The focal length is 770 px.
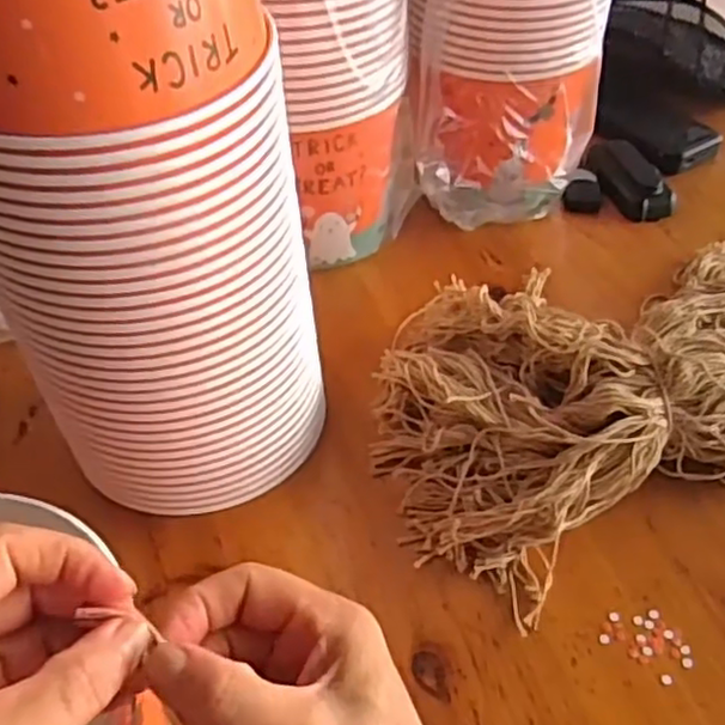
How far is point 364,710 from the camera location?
0.799 ft

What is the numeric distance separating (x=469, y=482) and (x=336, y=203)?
258 mm

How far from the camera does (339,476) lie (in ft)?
1.670

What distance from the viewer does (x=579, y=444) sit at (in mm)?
453

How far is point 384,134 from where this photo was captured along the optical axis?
599 mm

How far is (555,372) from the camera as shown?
1.625 ft

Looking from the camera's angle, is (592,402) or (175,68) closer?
(175,68)

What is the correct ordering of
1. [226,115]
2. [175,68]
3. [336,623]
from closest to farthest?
[336,623] → [175,68] → [226,115]

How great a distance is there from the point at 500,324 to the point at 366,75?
19.4 cm

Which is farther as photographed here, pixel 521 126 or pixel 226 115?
pixel 521 126

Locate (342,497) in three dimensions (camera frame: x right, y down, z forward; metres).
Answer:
(-0.012, 0.087, 0.496)

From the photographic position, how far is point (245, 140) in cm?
41.7

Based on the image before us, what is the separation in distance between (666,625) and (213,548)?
26.8 cm

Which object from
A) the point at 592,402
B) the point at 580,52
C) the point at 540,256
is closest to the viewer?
the point at 592,402

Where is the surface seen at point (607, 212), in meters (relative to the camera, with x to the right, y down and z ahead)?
(0.225, -0.137, 0.702)

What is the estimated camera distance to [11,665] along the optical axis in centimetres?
25.4

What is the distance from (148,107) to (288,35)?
0.674ft

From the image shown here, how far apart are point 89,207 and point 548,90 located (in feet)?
1.253

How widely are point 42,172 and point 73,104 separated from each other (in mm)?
62

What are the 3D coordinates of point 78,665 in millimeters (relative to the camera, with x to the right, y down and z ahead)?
(-82, 88, 230)

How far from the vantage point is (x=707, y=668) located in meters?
0.391

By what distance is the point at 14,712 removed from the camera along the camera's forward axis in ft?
0.704
